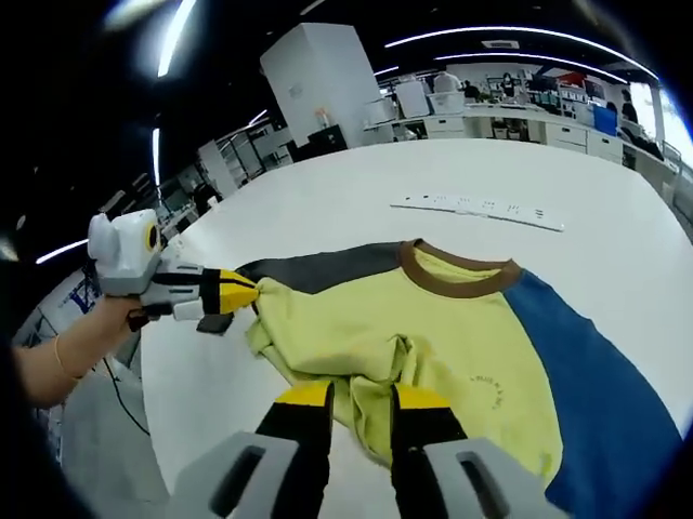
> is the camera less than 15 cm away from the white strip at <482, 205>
No
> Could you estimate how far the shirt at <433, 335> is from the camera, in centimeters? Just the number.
18.3
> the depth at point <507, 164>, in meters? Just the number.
0.401
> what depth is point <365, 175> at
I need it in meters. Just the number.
0.586
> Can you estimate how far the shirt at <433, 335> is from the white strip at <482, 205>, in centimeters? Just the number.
24.4
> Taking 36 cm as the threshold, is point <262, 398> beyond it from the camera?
No
